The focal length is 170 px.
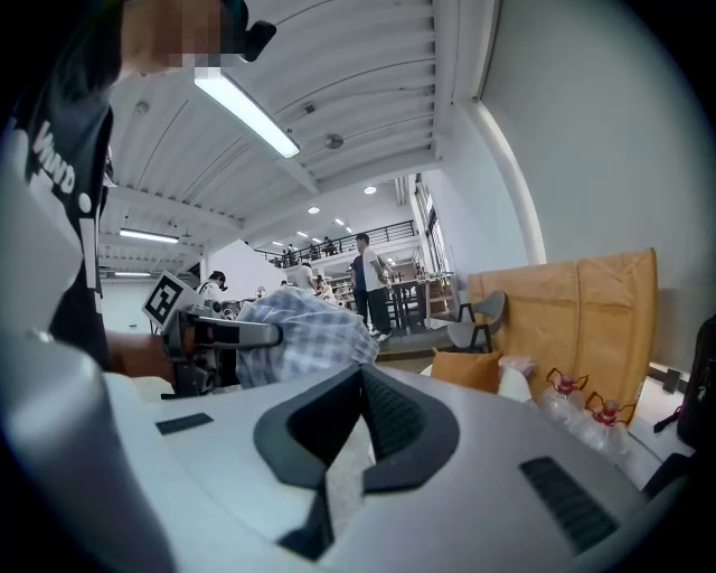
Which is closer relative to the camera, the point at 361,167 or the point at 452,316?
the point at 361,167

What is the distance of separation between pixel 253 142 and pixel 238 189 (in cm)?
111.4

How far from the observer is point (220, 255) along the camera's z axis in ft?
12.251

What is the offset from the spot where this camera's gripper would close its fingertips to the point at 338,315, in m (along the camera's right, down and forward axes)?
(-0.019, -0.012, 0.095)

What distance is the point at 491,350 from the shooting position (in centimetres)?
118.0

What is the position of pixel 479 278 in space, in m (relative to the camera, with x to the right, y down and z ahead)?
(1.379, -0.041, 1.692)

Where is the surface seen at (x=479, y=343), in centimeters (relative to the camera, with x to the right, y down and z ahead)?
(102.5, 52.5, 121.0)

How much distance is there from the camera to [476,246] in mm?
1775

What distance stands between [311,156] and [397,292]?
243.3 centimetres

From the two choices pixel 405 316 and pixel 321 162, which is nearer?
pixel 321 162

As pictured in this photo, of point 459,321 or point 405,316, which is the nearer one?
point 459,321

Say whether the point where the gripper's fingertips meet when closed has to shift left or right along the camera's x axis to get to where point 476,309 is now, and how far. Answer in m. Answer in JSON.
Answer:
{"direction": "right", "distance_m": 1.240}

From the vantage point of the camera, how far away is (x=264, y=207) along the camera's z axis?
283.8cm

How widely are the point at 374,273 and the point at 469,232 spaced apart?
55.47 inches

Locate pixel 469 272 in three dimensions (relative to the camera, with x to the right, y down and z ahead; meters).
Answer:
(1.554, -0.130, 2.128)

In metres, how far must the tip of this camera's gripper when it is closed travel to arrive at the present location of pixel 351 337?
0.089

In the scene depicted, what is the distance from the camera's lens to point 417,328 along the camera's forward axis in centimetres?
252.8

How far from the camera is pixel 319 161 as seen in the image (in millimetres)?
2055

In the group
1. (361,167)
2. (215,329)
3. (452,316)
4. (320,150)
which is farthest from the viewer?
(452,316)

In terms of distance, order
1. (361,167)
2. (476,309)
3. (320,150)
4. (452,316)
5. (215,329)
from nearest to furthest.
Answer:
(215,329) → (476,309) → (320,150) → (361,167) → (452,316)

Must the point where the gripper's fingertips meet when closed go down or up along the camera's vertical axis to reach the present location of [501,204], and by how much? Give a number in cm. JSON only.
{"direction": "up", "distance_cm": 69.5}

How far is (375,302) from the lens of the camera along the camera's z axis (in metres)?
2.439

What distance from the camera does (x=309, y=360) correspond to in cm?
16.8

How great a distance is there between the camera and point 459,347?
1282mm

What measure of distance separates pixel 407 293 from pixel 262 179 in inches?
118.99

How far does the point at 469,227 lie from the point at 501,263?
0.780 m

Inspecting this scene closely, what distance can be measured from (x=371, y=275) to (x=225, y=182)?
103.30 inches
